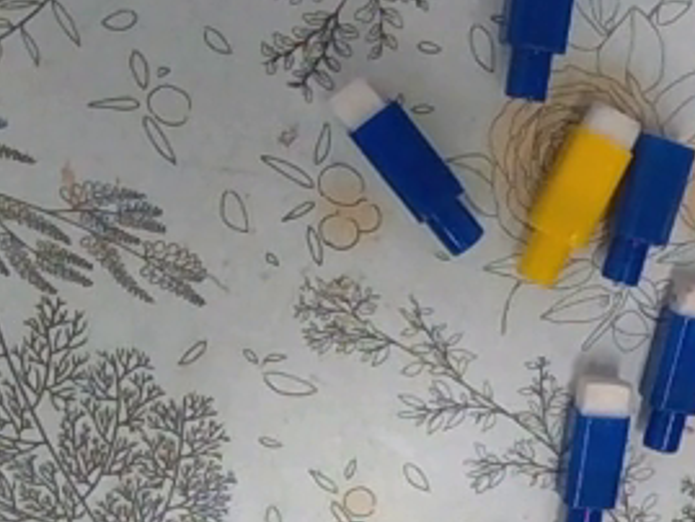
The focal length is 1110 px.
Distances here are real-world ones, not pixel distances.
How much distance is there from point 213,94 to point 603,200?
0.08m

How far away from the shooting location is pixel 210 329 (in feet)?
0.83

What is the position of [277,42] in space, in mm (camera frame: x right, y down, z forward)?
(-12, -44, 244)

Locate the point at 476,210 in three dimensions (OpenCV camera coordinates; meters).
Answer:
(0.029, -0.011, 0.250)

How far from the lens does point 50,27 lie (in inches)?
9.58

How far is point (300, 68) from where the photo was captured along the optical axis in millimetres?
245

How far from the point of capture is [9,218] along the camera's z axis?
0.25 metres

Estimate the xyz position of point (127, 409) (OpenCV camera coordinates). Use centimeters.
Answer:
(-4.5, 3.3, 25.5)

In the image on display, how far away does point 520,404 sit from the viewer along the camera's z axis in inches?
10.13

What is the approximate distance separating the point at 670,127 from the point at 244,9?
93mm

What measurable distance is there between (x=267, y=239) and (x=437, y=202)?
0.04 m

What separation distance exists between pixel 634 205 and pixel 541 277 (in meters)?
0.03

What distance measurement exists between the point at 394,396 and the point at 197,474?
0.05 meters

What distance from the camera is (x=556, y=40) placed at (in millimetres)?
234

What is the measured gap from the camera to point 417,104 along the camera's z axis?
247 millimetres

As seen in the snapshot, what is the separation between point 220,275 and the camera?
251 mm

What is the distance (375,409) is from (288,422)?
19mm

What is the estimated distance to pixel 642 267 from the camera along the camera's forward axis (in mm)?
244
